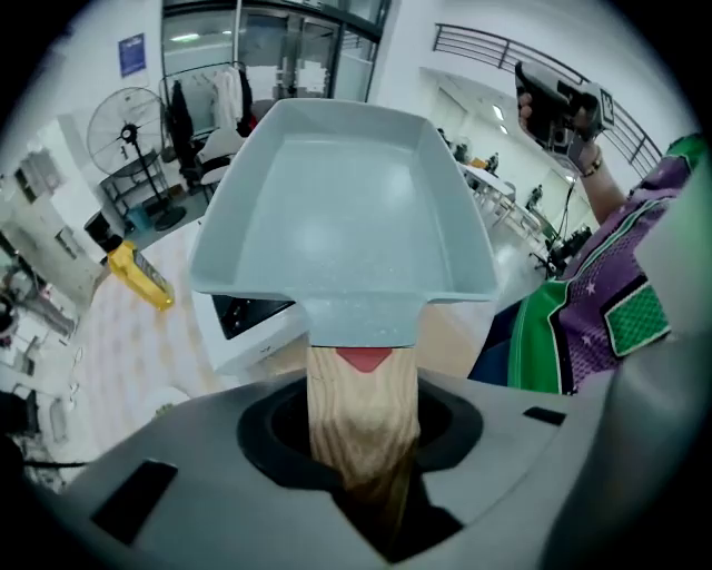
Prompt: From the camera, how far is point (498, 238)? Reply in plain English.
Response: In camera coordinates, point (498, 238) has a depth of 101 in.

